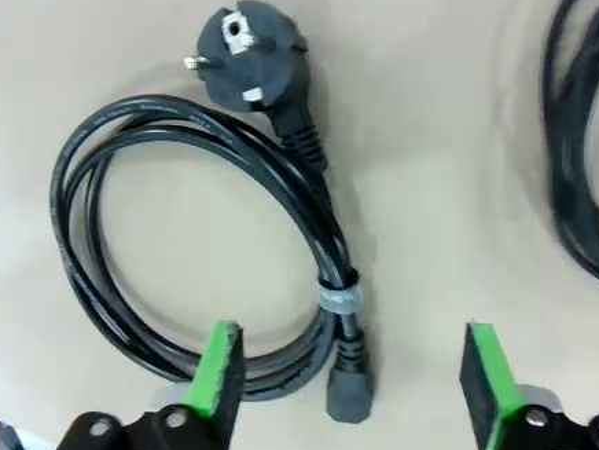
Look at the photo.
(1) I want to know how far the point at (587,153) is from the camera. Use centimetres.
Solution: 17
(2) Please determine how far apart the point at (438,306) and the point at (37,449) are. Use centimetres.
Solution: 58
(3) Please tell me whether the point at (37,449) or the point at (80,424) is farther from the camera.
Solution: point at (37,449)
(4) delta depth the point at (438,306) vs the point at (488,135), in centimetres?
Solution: 4
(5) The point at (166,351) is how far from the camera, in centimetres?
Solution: 25
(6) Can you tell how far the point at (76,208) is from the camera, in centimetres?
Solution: 24
